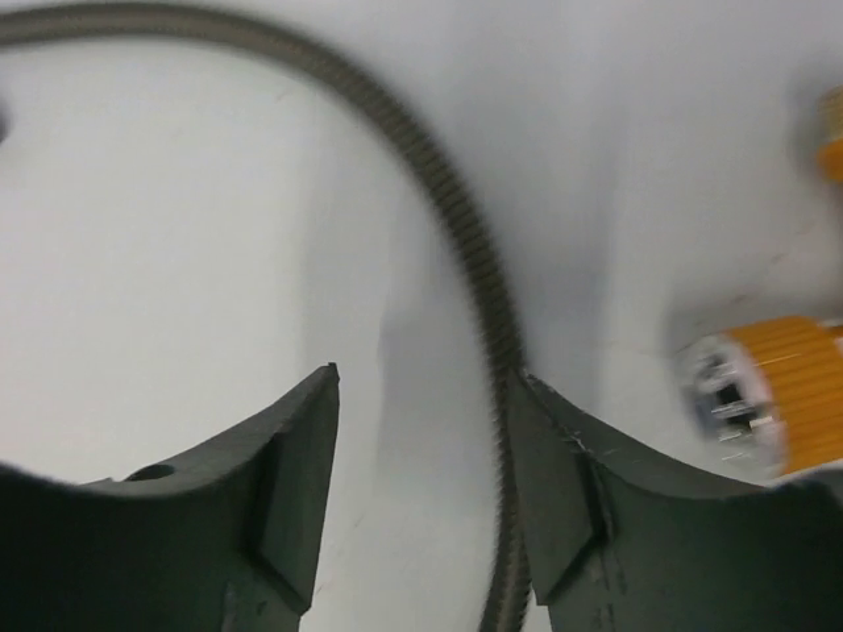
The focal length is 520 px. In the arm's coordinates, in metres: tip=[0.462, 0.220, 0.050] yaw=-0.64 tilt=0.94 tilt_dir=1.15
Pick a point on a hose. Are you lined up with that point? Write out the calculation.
Hose: at (62, 23)
Spot straight below the gripper: (452, 368)
Offset right in the image ≈ -0.159 m
Offset up in the image ≈ 0.141 m
Image right, in the arm's axes = (cos(yaw), sin(yaw)) = (cos(-0.64), sin(-0.64)) = (0.802, -0.597)
Image up, in the arm's axes = (-sin(yaw), cos(yaw)) = (0.597, 0.802)
Move = offset right × image right + offset up × image up = -0.159 × (0.802, -0.597) + 0.141 × (0.597, 0.802) = (-0.043, 0.208) m
New position = tip + move = (0.462, 0.220) + (-0.043, 0.208) = (0.419, 0.428) m
Length of the move = √((-0.043)² + 0.208²) = 0.212 m
Lined up (within 0.02 m)? 0.212 ≥ 0.02, so no
